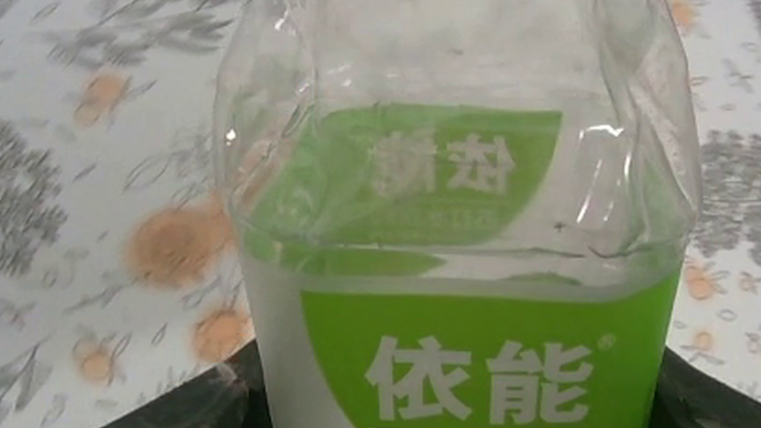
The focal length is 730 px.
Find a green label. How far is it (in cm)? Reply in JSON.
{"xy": [507, 404], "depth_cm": 8.5}
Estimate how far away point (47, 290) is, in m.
0.272
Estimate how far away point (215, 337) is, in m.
0.284
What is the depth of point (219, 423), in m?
0.088
